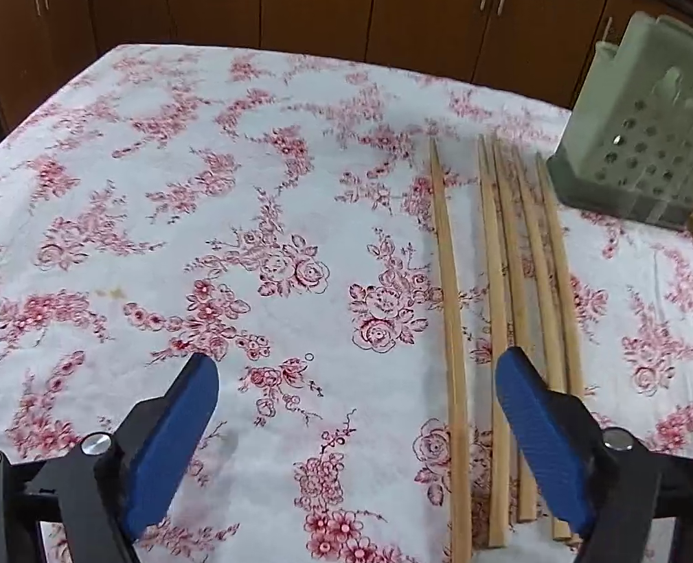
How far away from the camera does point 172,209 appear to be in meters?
0.223

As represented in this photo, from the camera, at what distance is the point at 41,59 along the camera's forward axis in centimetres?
106.4

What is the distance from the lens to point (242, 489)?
14.1cm

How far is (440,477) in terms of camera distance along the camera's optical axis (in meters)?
0.151

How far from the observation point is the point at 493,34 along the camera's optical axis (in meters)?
1.151

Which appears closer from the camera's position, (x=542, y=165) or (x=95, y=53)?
(x=542, y=165)

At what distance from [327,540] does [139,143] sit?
26.3 centimetres

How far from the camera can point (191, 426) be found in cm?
9.6

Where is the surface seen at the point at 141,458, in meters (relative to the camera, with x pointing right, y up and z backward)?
(-0.040, -0.036, -0.071)

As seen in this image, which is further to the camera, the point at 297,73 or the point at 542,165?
the point at 297,73

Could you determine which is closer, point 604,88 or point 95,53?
point 604,88

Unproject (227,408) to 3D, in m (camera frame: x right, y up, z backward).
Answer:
(-0.047, -0.051, -0.160)

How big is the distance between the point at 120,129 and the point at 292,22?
123.0 centimetres

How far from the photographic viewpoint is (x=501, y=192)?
25.5 cm

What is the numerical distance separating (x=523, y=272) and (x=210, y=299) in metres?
0.165

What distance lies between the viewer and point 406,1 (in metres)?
1.119

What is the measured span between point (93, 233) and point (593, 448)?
9.43 inches
